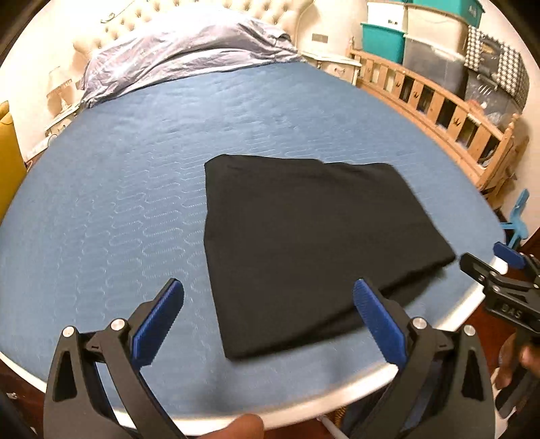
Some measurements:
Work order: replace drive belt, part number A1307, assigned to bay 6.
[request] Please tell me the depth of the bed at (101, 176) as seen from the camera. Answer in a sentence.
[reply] In this image, the depth of the bed at (101, 176) is roughly 36.8cm.
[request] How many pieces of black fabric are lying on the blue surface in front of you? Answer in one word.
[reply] One
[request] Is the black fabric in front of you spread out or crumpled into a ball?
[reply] It is spread out mostly flat.
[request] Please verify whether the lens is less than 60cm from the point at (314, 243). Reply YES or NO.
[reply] YES
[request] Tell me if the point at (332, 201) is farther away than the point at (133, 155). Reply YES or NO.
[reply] NO
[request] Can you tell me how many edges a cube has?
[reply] A cube has twelve edges.
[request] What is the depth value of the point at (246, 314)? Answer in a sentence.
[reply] Relative to the camera, the point at (246, 314) sits at a depth of 19.9cm.
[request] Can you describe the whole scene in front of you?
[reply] I'm looking at a bed with a blue cover and a piece of black fabric lying on it. My two dark gripper arms with blue pads reach in from the bottom, and another arm shows at the right. Behind the bed there is a pale tufted headboard, a wooden railing and some stacked storage boxes.
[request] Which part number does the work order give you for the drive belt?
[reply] The part number is A1307.
